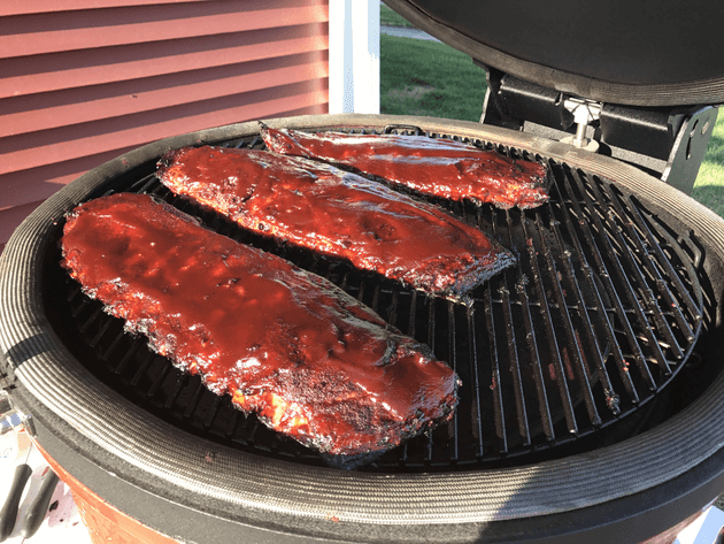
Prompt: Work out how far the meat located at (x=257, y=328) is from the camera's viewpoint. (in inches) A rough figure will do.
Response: approx. 24 in

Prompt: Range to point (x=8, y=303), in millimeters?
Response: approx. 635 mm

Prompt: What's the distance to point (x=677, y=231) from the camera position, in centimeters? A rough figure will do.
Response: approx. 80 cm

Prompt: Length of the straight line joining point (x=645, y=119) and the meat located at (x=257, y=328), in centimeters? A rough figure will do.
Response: approx. 53 cm

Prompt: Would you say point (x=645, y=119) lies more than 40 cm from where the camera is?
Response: yes

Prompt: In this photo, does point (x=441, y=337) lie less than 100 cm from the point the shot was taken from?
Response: yes

